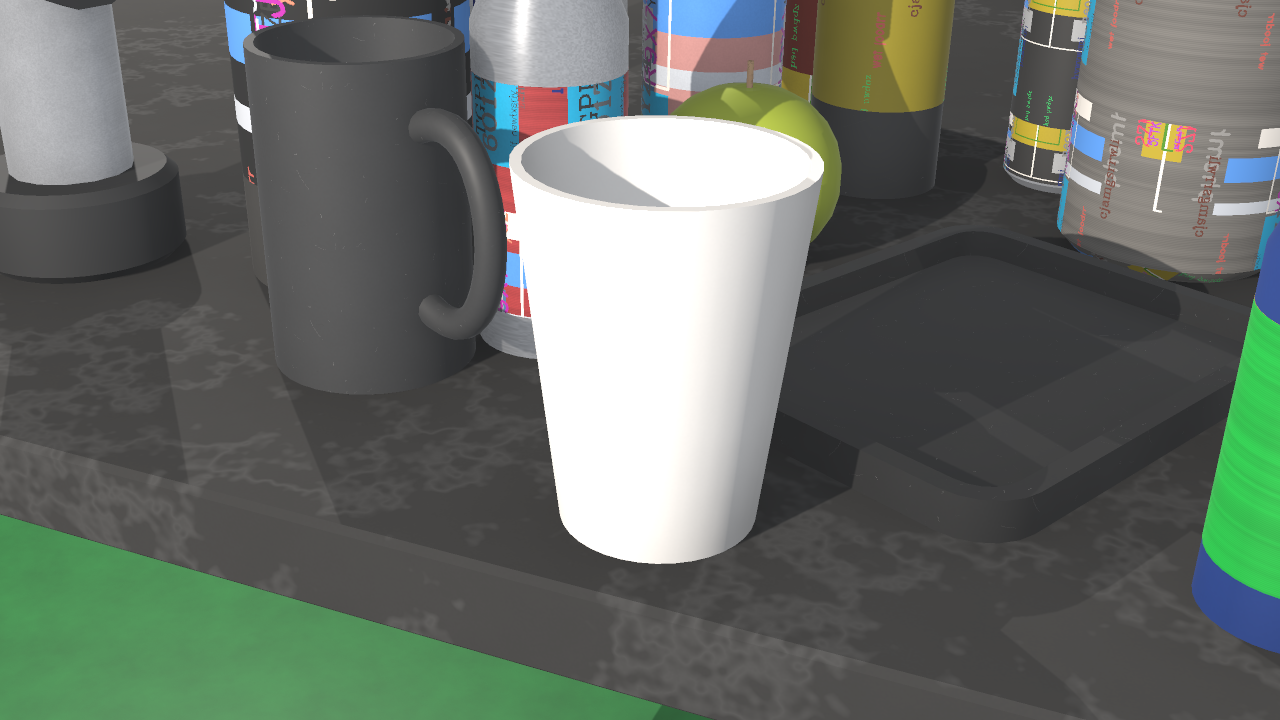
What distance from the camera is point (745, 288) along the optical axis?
338 millimetres

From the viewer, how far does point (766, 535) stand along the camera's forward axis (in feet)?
1.28

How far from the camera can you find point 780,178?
37.7 centimetres

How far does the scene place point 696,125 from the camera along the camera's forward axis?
15.32 inches

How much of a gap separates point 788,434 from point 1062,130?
0.937ft

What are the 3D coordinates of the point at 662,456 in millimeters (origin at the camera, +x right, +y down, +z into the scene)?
(6, 24, 358)

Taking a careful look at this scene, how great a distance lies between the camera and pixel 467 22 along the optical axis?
523mm

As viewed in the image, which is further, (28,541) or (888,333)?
(28,541)

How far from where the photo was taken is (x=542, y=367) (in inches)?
14.52

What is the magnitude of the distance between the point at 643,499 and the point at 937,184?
35.0 centimetres

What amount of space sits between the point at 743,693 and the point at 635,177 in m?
0.14

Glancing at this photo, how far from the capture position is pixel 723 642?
1.155ft

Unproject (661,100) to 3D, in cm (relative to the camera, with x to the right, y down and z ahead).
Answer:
(0.9, -10.9, 59.7)

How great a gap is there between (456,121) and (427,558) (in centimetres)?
12.8

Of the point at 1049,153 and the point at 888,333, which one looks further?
the point at 1049,153

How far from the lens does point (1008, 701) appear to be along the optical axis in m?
0.33

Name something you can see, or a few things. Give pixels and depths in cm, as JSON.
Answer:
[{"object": "cup", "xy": [662, 319], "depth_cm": 33.6}]

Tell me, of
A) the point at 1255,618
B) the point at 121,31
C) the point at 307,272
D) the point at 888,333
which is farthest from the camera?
the point at 121,31
